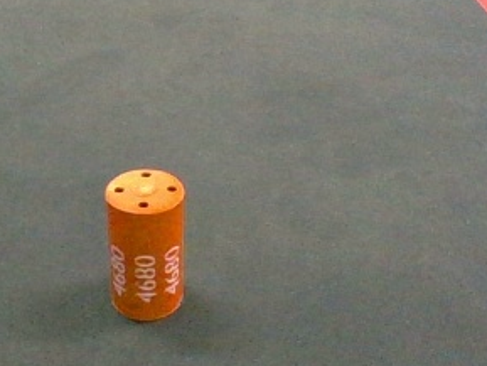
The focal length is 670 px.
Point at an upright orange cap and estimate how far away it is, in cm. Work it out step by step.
Pixel: (147, 245)
Edges: (144, 169), (144, 321)
Span in the image = 321 − 169 = 152 px
Real span ≈ 9.1 cm
Depth = focal length × real span / span in the image = 670 × 9.1 / 152 = 40.1 cm
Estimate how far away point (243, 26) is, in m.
0.886
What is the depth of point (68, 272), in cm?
44.3
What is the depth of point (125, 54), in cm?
79.2
